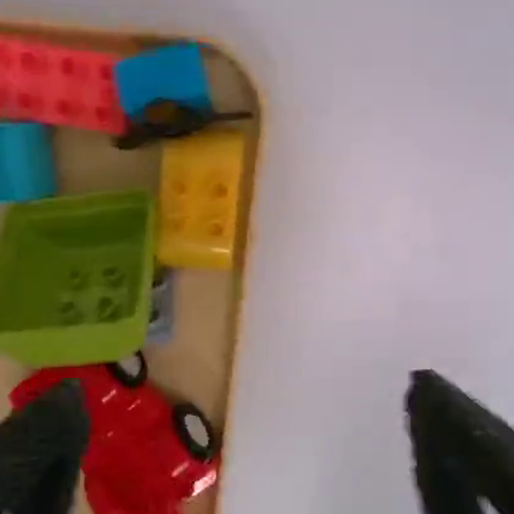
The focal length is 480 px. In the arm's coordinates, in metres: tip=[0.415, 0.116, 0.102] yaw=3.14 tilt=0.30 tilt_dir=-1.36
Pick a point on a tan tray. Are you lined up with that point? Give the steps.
Tan tray: pixel (233, 291)
Spot straight below the gripper: (266, 259)
Offset right in the image ~ -0.014 m
Offset up in the image ~ -0.014 m
Image right, in the arm's axes = (cos(yaw), sin(yaw)) = (cos(3.14), sin(3.14)) = (-1.000, 0.002)
Image up, in the arm's axes = (-sin(yaw), cos(yaw)) = (-0.002, -1.000)
Move = offset right * image right + offset up * image up = -0.014 * (-1.000, 0.002) + (-0.014) * (-0.002, -1.000) = (0.014, 0.014) m
New position = tip + move = (0.415, 0.116) + (0.014, 0.014) = (0.429, 0.130) m
Length of the move = sqrt(0.014**2 + 0.014**2) = 0.01980 m
Lined up (within 0.02 m)? 0.01980 < 0.02, so yes
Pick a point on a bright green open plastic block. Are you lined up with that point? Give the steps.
Bright green open plastic block: pixel (66, 276)
Spot straight below the gripper: (266, 259)
Offset right in the image ~ -0.079 m
Offset up in the image ~ 0.000 m
Image right, in the arm's axes = (cos(yaw), sin(yaw)) = (cos(3.14), sin(3.14)) = (-1.000, 0.002)
Image up, in the arm's axes = (-sin(yaw), cos(yaw)) = (-0.002, -1.000)
Move = offset right * image right + offset up * image up = -0.079 * (-1.000, 0.002) + 0.000 * (-0.002, -1.000) = (0.079, 0.000) m
New position = tip + move = (0.415, 0.116) + (0.079, 0.000) = (0.494, 0.116) m
Length of the move = sqrt(0.079**2 + 0.000**2) = 0.079 m
Lined up (within 0.02 m)? 0.079 >= 0.02, so no
